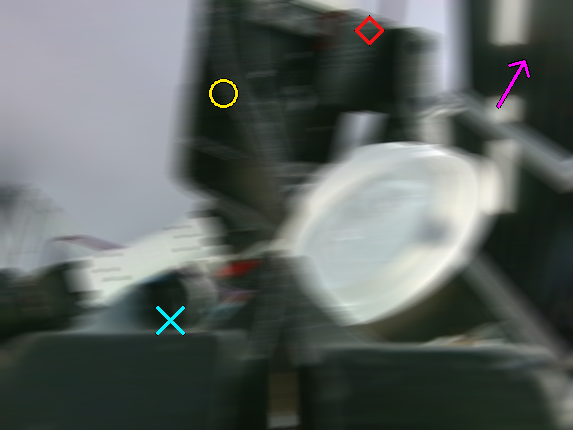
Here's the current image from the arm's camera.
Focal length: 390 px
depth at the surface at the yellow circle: 0.187 metres
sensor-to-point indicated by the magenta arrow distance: 3.037 metres
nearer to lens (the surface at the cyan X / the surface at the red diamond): the surface at the red diamond
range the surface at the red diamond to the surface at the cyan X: 0.894 metres
